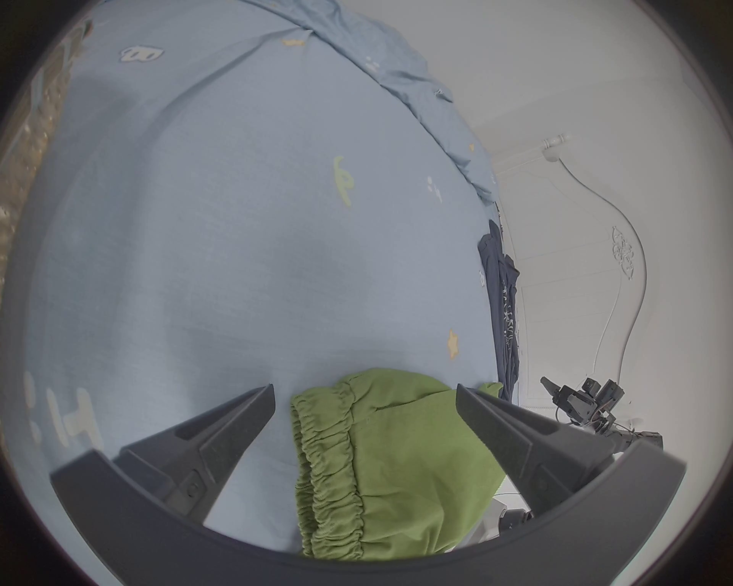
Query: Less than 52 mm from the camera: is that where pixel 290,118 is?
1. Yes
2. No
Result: 2
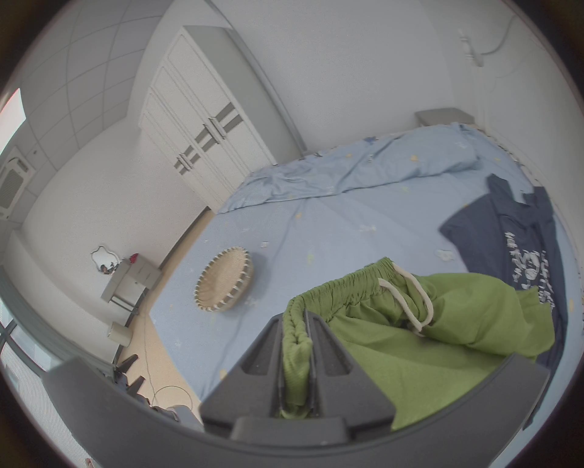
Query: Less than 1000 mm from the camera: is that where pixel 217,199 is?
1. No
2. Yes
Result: 1
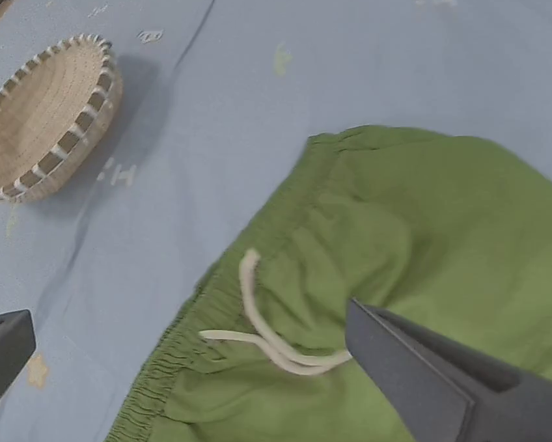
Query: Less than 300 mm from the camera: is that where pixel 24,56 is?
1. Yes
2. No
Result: 2
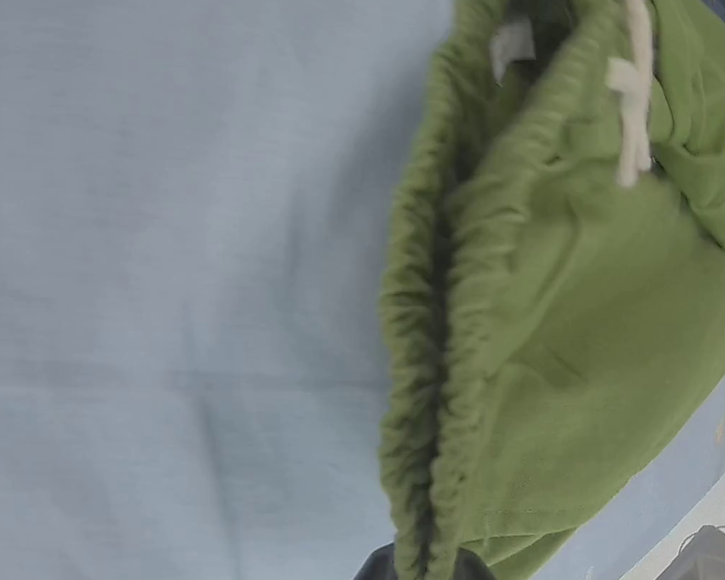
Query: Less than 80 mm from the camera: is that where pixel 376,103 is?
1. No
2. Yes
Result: 1
